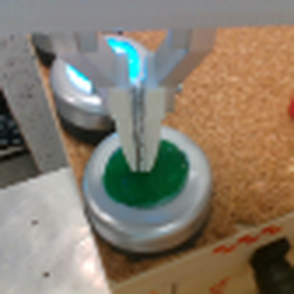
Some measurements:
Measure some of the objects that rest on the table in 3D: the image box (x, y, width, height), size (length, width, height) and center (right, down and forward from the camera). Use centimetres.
silver round push light: [84, 126, 126, 126]; [6.4, 6.2, 3.6]; [0.1, 2.6, 19.7] cm

